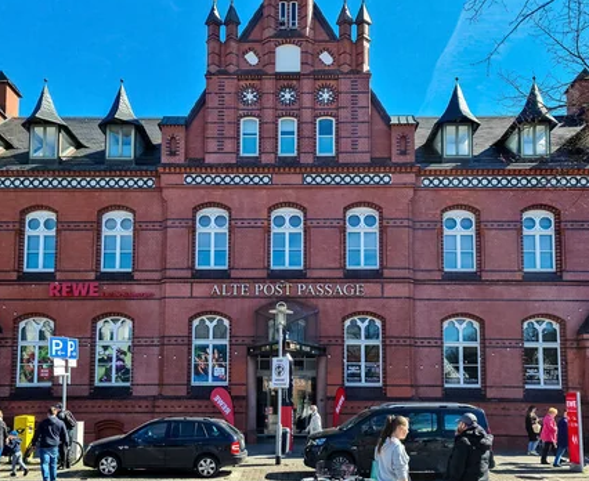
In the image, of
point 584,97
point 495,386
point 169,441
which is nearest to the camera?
point 584,97

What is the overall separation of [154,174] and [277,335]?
6.95 metres

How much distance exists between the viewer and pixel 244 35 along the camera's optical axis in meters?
30.4

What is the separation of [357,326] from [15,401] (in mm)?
11540

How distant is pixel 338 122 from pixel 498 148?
19.6 ft

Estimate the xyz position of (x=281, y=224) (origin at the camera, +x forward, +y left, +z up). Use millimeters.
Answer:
(29825, 444, 540)

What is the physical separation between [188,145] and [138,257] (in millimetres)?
4167

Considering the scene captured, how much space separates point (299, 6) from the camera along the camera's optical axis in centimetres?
3023

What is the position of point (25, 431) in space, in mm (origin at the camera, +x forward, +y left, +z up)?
(24843, 7523, -5351)

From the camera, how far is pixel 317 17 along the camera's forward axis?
3048 cm

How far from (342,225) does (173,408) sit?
321 inches

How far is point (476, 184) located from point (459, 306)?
164 inches

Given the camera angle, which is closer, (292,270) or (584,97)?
(584,97)

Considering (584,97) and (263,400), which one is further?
(263,400)

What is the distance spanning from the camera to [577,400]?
76.1ft

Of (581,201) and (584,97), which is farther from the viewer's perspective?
(581,201)

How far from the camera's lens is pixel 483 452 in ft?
35.1

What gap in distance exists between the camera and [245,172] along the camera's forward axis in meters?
29.7

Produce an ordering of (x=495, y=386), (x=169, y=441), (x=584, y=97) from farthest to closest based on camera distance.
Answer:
(x=495, y=386)
(x=169, y=441)
(x=584, y=97)

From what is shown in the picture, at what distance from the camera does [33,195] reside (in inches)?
1193

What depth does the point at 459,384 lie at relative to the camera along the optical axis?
29.5 m

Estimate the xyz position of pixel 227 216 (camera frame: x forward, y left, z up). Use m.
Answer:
(29.84, 2.27, 0.82)

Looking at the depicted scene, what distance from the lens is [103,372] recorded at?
29776 mm
